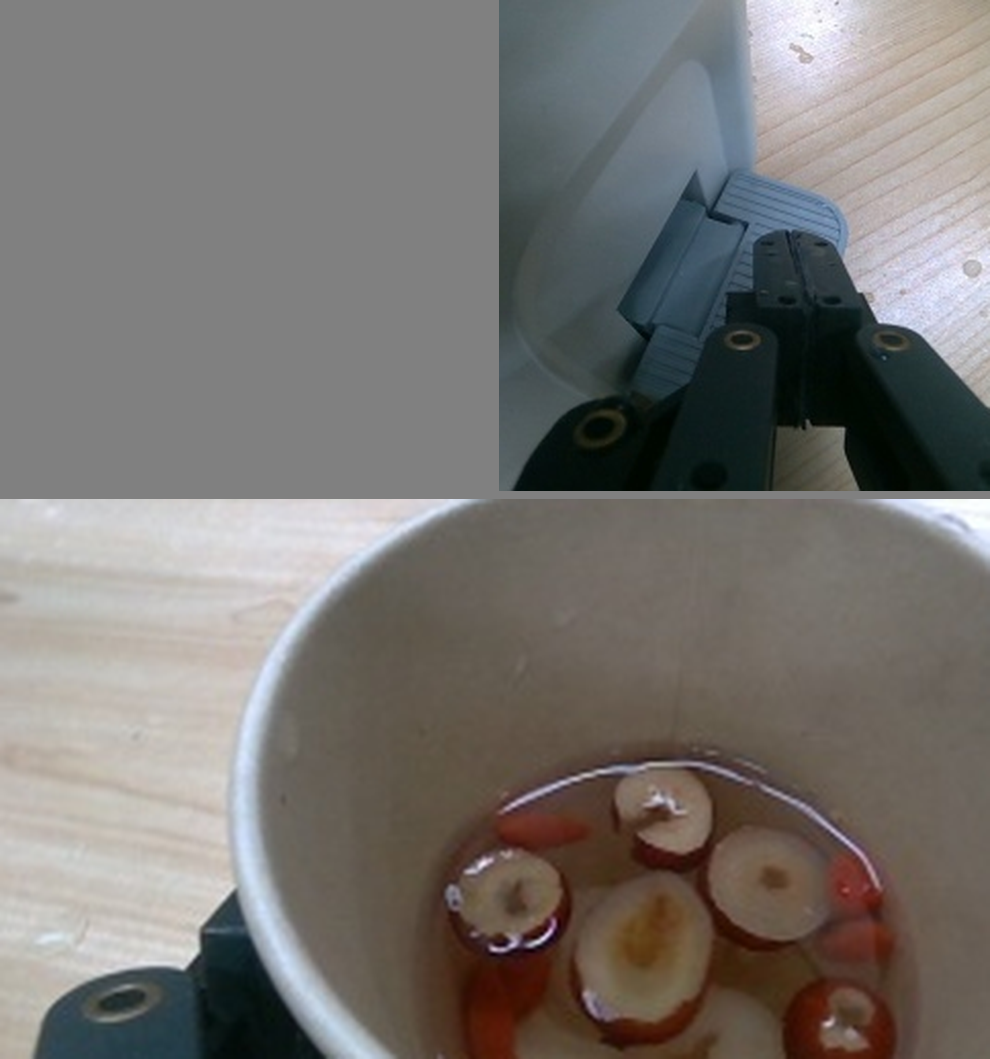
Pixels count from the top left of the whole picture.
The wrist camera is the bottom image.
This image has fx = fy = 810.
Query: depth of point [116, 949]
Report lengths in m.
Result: Close to 0.151m.
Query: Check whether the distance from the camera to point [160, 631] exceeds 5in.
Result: yes
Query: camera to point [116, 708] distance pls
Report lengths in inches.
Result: I'd say 7.7in.
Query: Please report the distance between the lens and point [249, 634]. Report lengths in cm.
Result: I'd estimate 21.2cm.
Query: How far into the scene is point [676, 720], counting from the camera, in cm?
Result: 13.2cm, roughly.
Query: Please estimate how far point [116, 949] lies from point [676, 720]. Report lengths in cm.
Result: Close to 10.8cm.
